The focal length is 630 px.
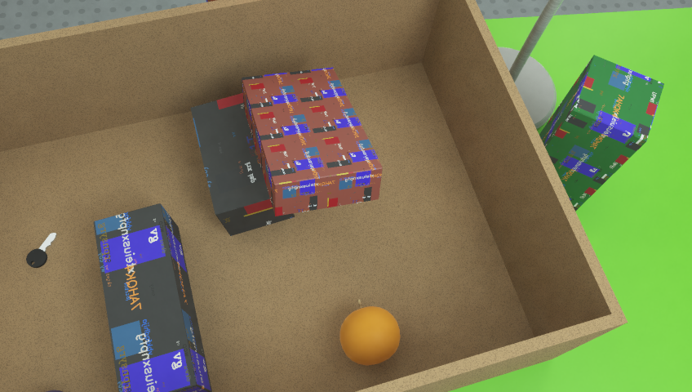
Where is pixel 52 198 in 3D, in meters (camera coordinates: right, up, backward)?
(-0.325, -0.002, -0.700)

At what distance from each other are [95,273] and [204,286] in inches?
4.54

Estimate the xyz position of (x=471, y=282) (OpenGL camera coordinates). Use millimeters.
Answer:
(137, -95, -691)

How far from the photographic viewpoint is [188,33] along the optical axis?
634mm

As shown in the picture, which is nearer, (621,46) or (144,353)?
(144,353)

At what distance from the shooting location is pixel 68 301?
2.147 ft

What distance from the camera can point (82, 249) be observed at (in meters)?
0.678

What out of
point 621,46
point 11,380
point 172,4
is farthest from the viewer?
point 172,4

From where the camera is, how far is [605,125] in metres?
0.573

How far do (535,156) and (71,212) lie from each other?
0.492 m

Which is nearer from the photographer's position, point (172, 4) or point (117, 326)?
point (117, 326)

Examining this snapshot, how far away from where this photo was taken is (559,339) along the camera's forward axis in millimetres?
501

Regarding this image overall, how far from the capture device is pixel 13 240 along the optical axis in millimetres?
678

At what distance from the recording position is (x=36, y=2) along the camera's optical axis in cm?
174.8

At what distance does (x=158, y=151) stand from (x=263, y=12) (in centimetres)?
21.1

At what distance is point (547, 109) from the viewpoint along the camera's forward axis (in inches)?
30.44

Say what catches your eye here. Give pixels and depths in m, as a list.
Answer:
- key [40, 253]: 0.670 m
- box [309, 141]: 0.579 m

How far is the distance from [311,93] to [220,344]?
10.69 inches
